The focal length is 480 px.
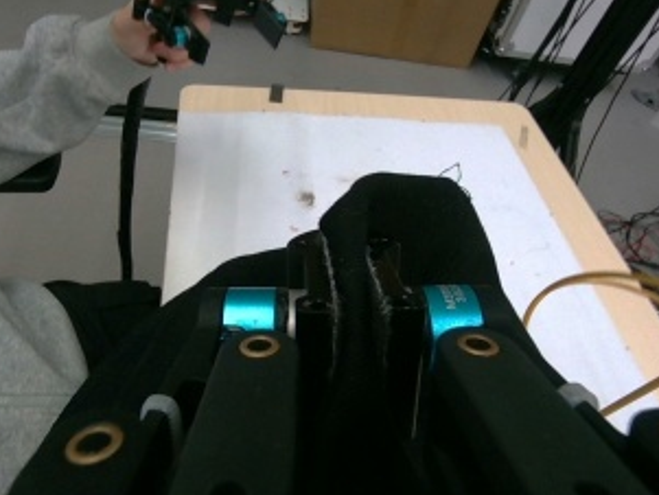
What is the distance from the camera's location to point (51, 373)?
440 millimetres

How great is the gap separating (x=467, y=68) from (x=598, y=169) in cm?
71.4

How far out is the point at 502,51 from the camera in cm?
210.5

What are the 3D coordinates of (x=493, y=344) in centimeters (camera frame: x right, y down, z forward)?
(2.4, 1.4, 7.1)

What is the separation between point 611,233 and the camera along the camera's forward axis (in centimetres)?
169.8

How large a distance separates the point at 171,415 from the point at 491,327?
0.052 meters

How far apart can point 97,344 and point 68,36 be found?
1.067ft

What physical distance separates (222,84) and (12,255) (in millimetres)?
1004

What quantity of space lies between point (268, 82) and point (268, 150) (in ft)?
4.412

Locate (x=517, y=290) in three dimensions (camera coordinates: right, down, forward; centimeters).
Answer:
(21.8, 5.0, 57.4)

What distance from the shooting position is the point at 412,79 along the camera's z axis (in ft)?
6.852

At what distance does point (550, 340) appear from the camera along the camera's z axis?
53.6cm

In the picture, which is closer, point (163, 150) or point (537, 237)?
point (537, 237)

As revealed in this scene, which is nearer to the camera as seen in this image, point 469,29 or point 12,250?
point 12,250

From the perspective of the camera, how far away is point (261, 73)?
190.8 centimetres

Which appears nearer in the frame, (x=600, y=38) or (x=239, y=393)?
(x=239, y=393)

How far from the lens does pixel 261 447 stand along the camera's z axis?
51 mm

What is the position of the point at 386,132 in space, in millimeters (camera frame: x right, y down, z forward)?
(84, -173, 729)

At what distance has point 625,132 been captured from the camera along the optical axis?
7.074ft

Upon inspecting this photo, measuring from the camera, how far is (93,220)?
4.278ft

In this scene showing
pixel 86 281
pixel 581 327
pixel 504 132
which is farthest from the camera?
pixel 86 281

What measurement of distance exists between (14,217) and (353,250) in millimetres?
1458

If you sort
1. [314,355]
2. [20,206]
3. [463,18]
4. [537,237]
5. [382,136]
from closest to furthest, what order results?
[314,355], [537,237], [382,136], [20,206], [463,18]
